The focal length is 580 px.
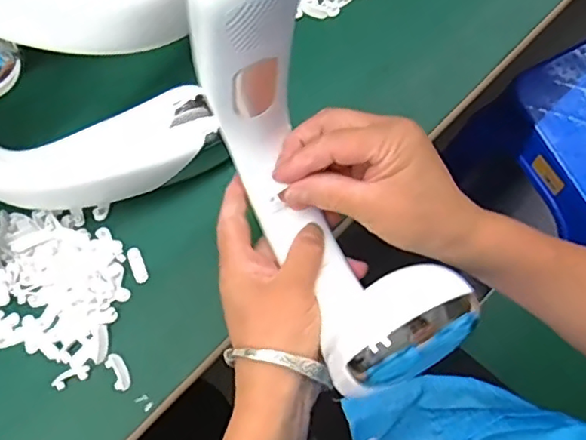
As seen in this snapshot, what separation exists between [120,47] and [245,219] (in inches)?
5.71

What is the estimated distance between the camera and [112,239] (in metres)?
0.468

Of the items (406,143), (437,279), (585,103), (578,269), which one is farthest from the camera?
(585,103)

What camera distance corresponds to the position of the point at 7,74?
420mm

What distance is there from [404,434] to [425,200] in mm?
259

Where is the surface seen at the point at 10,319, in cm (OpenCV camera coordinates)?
(-21.4, 7.5, 45.3)

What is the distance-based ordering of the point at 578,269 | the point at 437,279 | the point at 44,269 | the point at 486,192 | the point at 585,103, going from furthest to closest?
the point at 486,192 > the point at 585,103 > the point at 44,269 > the point at 578,269 > the point at 437,279

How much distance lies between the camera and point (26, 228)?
468 millimetres

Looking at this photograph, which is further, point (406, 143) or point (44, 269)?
point (44, 269)

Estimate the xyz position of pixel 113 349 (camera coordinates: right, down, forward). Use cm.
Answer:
(-13.3, 9.6, 44.4)

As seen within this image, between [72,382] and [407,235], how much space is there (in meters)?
0.270

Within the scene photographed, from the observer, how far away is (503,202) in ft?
3.606

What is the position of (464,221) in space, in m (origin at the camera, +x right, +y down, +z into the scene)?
(0.102, 0.001, 0.346)

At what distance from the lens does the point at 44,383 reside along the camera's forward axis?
1.445 feet

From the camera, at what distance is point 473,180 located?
1120mm

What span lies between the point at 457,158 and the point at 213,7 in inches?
37.04

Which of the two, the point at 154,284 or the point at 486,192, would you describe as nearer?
the point at 154,284

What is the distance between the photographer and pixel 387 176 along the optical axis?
34.0 centimetres

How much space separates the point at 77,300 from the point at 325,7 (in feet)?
1.068

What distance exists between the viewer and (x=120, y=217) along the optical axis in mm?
473

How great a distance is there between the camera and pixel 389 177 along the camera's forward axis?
1.112ft

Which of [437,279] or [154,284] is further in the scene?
[154,284]
